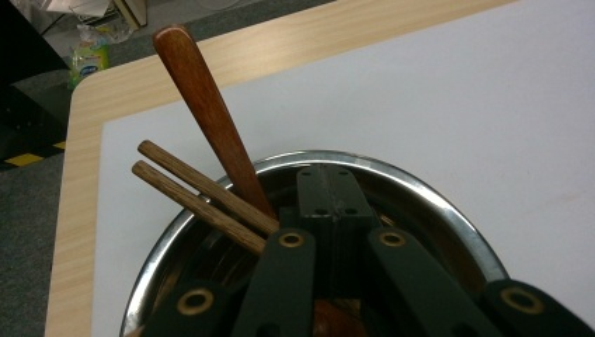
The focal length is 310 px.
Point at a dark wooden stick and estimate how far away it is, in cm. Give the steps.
Location: (176, 48)
Opposite edges: (204, 131), (229, 117)
Size in the image = √((229 − 204)² + (131 − 117)²) = 29 px
Real size ≈ 1.2 cm
Distance = focal length × real size ÷ size in the image = 310 × 1.2 ÷ 29 = 12.8 cm
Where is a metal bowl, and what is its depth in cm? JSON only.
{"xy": [195, 253], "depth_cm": 11.7}
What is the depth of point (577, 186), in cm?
16.3
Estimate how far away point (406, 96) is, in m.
0.20
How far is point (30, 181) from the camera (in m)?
1.03
